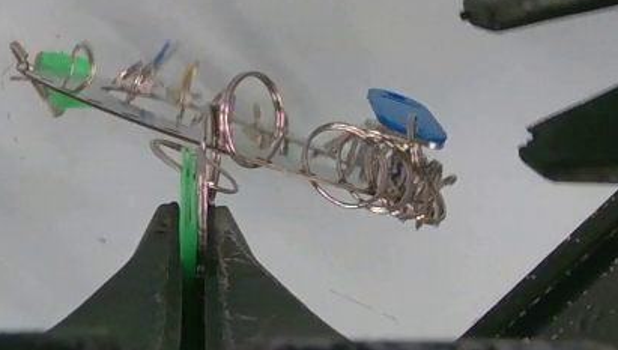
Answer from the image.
**What's the distance to the spot at pixel (549, 280) from the camera position?**
~40.2 centimetres.

**What's the distance to the spot at pixel (579, 135) from the camera position?**
~12.6 centimetres.

**What's the distance to the spot at pixel (548, 50) from the camera position?**
~38.0 centimetres.

